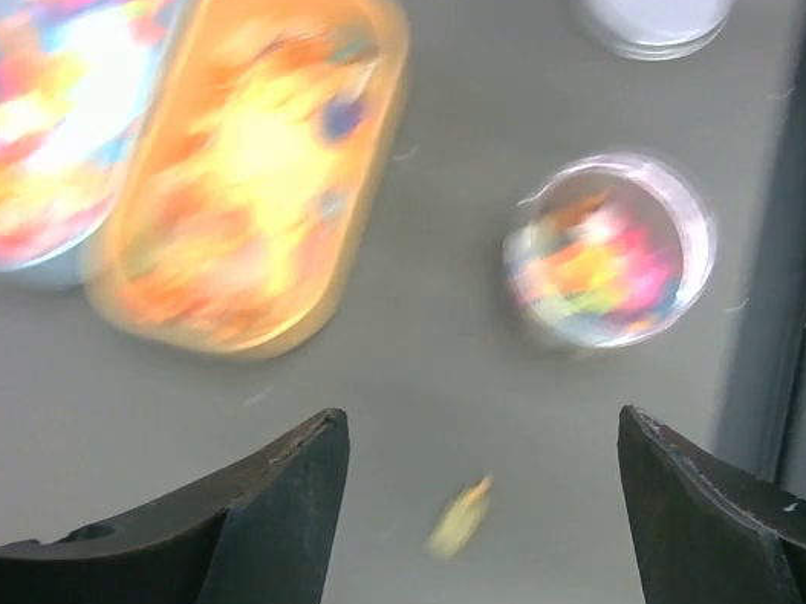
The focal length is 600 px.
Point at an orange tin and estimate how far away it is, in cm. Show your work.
Position in the image: (230, 239)
Edge pixels: (149, 123), (369, 197)
Apparent size = sqrt((369 - 149)**2 + (197 - 123)**2) = 232 px
Physical size ~ 10.6 cm
Distance = focal length * physical size / apparent size = 600 * 10.6 / 232 = 27.4 cm
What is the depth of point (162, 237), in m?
0.28
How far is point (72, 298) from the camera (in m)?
0.30
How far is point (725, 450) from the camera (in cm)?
30.4
